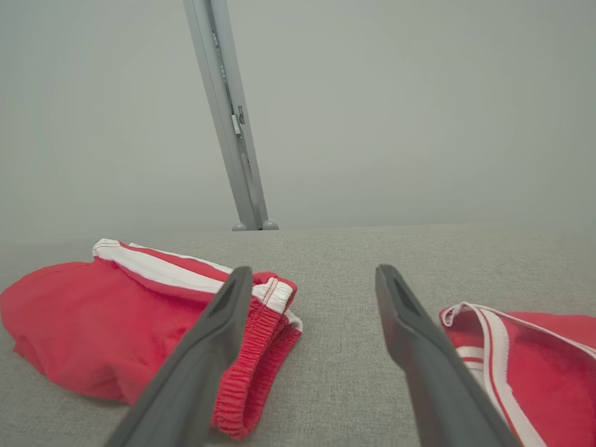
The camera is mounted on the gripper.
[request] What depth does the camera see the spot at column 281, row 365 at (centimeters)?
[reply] 21.9 cm, roughly.
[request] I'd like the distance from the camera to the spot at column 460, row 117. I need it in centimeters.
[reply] 57.3 cm or so.
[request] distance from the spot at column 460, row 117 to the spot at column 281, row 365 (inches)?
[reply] roughly 22.2 in
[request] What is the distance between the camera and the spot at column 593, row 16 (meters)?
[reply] Depth: 0.463 m.
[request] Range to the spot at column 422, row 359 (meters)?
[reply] Looks like 0.069 m.
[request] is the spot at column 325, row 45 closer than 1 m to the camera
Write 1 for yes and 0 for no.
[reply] 1
